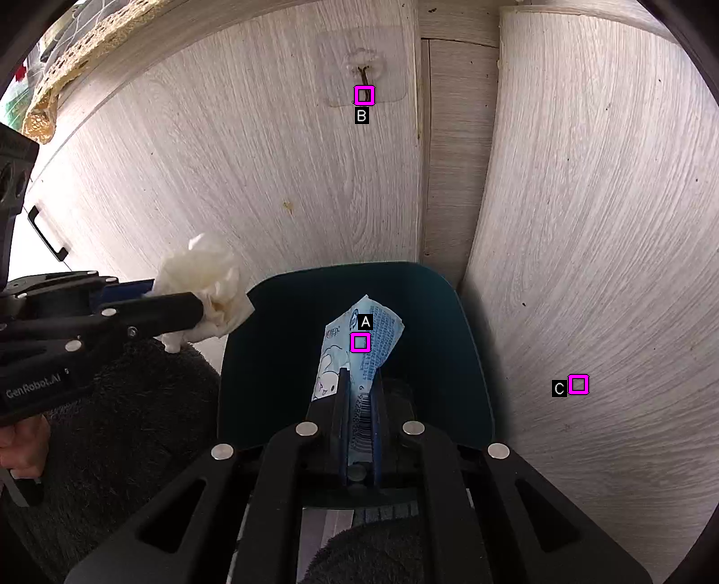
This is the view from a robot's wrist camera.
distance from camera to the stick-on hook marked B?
142mm.
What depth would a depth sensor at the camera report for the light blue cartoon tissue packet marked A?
114mm.
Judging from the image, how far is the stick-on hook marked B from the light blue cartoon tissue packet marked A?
154mm.
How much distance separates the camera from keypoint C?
105mm.
